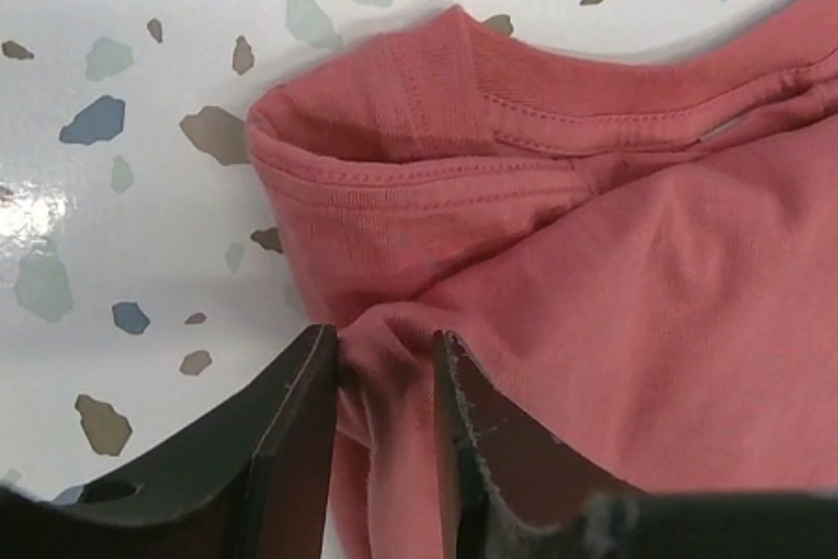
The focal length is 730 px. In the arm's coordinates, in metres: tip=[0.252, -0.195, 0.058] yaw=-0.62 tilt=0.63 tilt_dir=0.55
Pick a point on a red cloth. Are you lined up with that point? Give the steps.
Red cloth: at (753, 302)
Going straight down, the gripper lands at: (367, 316)
Offset right in the image ≈ 0.106 m
Offset up in the image ≈ -0.008 m
Image right, in the arm's axes = (cos(yaw), sin(yaw)) = (cos(-0.62), sin(-0.62)) = (0.814, -0.581)
Image up, in the arm's axes = (-sin(yaw), cos(yaw)) = (0.581, 0.814)
Move = offset right × image right + offset up × image up = 0.106 × (0.814, -0.581) + (-0.008) × (0.581, 0.814) = (0.082, -0.068) m
New position = tip + move = (0.252, -0.195) + (0.082, -0.068) = (0.334, -0.263) m
Length of the move = √(0.082² + (-0.068)²) = 0.107 m
Lined up (within 0.02 m)? 0.107 ≥ 0.02, so no
